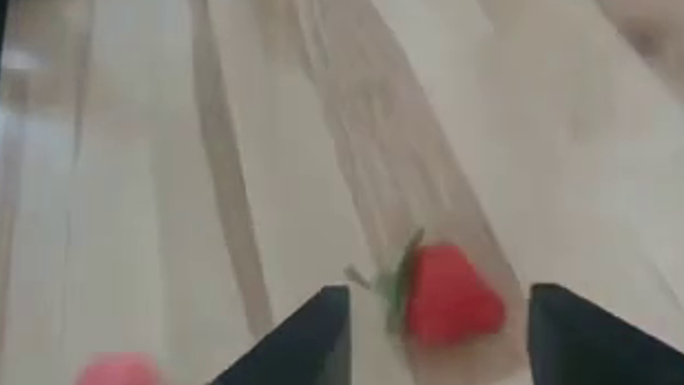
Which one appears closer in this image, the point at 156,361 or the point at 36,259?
the point at 156,361

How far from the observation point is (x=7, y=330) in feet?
1.05

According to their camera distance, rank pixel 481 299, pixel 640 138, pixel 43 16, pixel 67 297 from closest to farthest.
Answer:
pixel 481 299 < pixel 640 138 < pixel 67 297 < pixel 43 16

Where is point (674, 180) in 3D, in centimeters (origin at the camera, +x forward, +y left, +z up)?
(25.6, -12.1, 0.4)

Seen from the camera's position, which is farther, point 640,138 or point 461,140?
point 461,140

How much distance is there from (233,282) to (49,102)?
0.20 m

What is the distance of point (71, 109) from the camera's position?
41.0cm

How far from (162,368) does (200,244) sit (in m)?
0.06

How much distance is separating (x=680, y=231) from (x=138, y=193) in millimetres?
238

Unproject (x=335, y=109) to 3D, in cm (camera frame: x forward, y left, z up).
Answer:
(33.8, 0.3, 3.9)

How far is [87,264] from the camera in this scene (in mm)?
330

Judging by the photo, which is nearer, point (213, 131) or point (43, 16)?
point (213, 131)

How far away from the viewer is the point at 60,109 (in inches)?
16.27

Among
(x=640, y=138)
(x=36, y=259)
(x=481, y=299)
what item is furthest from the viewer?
(x=36, y=259)

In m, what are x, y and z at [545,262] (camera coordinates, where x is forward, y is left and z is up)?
(0.254, -0.073, -0.025)

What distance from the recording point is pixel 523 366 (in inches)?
9.18

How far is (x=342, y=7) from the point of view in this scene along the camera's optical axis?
0.39 metres

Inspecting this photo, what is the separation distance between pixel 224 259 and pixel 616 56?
0.613 feet

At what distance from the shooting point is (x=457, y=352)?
0.24 m

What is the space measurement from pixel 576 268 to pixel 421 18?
0.539 ft

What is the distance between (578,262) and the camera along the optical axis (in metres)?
0.25

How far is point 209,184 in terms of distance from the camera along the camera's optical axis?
1.101 feet

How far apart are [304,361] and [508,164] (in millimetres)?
220
